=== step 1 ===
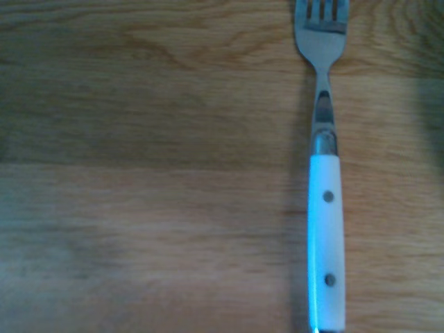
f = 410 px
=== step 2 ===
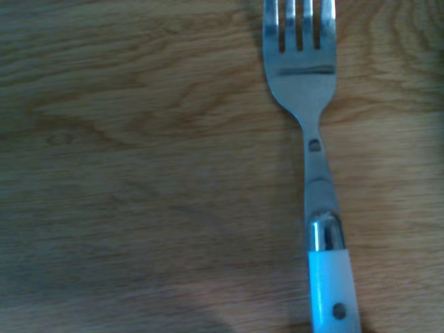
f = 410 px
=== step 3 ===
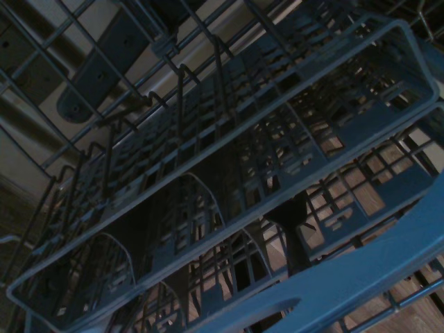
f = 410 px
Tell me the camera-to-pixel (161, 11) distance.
27.3 cm
